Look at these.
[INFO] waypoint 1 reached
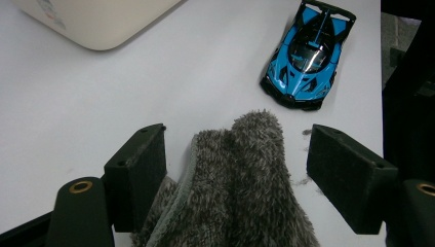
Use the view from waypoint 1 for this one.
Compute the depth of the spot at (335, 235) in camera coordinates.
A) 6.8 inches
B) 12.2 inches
A
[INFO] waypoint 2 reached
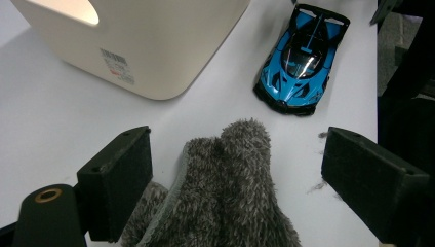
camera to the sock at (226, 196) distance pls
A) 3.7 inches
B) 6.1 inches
B
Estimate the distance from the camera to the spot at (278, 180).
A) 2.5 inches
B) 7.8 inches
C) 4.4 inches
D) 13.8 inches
B
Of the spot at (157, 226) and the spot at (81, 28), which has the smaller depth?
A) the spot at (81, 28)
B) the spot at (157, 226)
B
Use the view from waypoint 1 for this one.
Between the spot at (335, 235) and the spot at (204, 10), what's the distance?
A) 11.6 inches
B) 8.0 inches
A
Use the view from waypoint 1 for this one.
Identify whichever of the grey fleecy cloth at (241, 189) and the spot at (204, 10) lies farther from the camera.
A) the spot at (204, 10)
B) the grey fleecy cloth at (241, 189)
A
